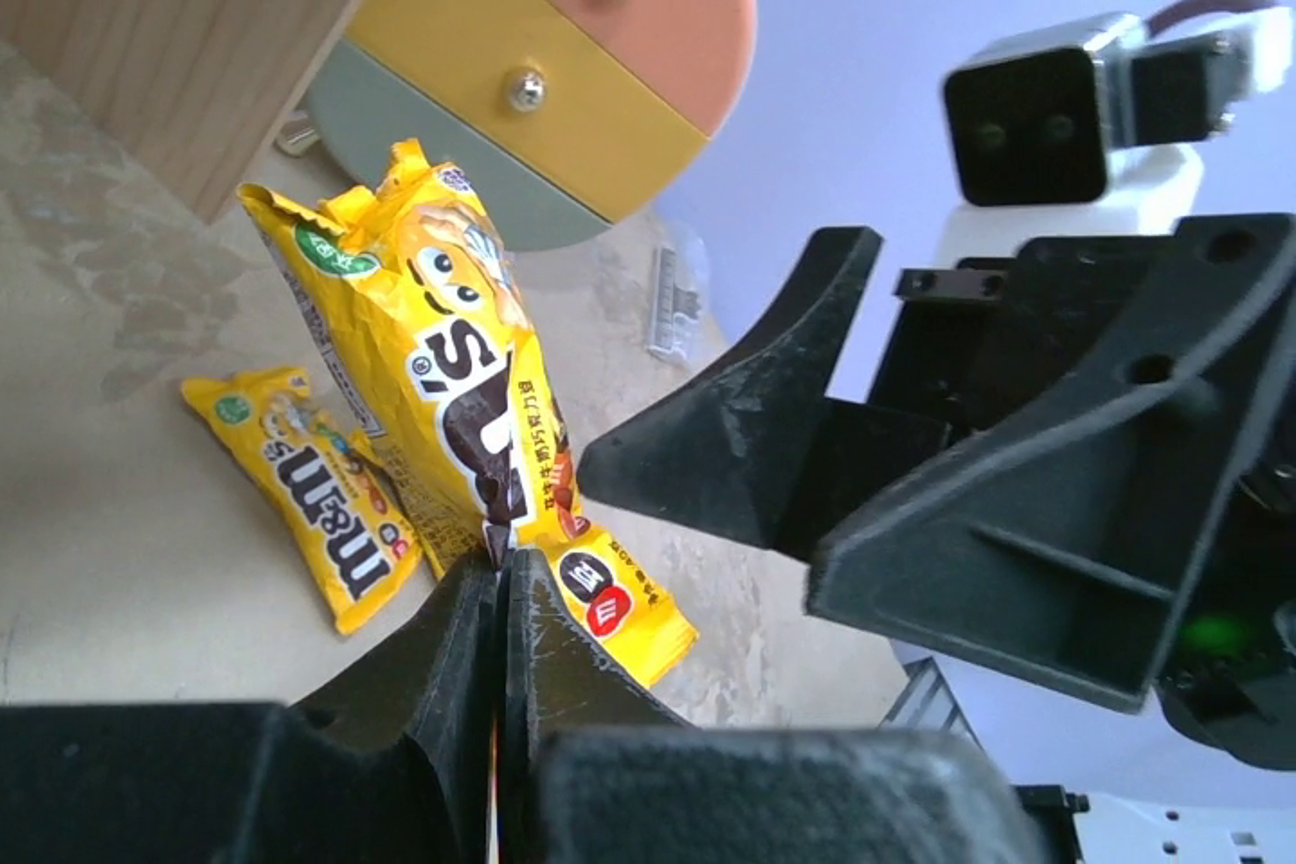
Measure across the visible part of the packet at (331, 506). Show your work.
True span ≈ 12.4 cm
Edges: (244, 374), (391, 596)
Span in pixels = √((391 - 244)² + (596 - 374)²) = 266 px
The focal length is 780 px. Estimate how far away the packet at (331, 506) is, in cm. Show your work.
Depth = focal length · true span / span in pixels = 780 · 12.4 / 266 = 36.4 cm
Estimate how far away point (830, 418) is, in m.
0.226
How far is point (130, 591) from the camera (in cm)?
29.6
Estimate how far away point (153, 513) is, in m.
0.315
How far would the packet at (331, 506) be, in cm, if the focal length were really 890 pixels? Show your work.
Depth = focal length · true span / span in pixels = 890 · 12.4 / 266 = 41.5 cm
